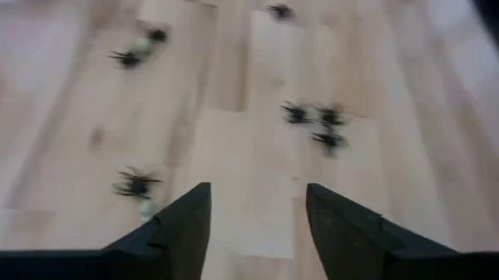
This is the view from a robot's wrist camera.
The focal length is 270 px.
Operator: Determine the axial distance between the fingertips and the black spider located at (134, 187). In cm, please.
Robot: The black spider located at (134, 187): 9.3 cm.
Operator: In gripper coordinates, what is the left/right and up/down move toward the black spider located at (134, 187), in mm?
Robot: It's 90 mm left and 47 mm down in the gripper's frame.
